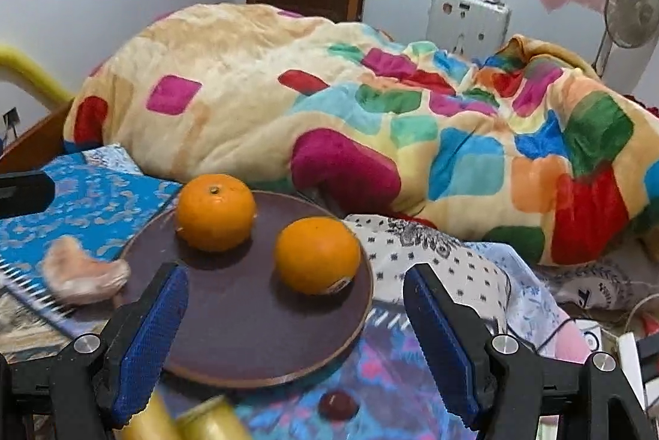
Q: For the long yellow-green fruit at (x=208, y=437) to reach the orange at (x=215, y=204), which vertical direction in the image does it need to move?
A: up
Q: Is the long yellow-green fruit at (x=208, y=437) farther from or closer to the camera than the orange at (x=215, y=204)? State which.
A: closer
Q: Would you say the orange at (x=215, y=204) is narrower than 9 cm? (yes/no)
A: yes
